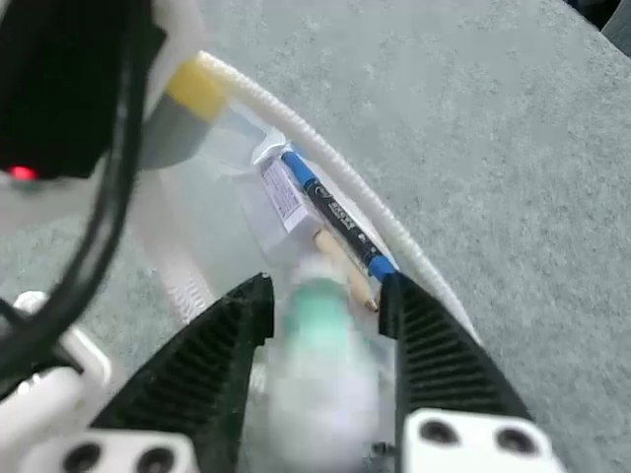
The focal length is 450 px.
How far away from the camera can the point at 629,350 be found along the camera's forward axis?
0.292m

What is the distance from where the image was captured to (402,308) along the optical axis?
4.69 inches

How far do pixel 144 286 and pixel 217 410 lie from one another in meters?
0.214

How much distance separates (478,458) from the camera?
0.234 ft

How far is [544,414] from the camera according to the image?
0.270 meters

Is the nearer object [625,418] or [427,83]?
[625,418]

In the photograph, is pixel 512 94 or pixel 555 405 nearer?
pixel 555 405

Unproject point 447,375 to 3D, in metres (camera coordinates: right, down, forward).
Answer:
(0.029, 0.030, 0.094)

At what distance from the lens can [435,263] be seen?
0.308 metres

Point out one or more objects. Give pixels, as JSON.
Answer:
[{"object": "blue pen", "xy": [335, 218]}, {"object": "pencil", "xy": [348, 271]}, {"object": "green-capped marker", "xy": [317, 331]}]

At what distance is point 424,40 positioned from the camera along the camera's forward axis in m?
0.406

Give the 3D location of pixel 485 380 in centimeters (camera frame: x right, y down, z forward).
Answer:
(3.6, 3.1, 9.2)

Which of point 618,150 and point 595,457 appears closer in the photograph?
point 595,457

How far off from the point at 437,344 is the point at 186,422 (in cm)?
5.7

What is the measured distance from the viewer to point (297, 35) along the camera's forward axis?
1.292ft

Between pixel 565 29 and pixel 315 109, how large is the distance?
0.270 m

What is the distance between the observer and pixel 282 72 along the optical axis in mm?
374

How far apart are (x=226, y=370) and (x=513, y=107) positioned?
14.38 inches
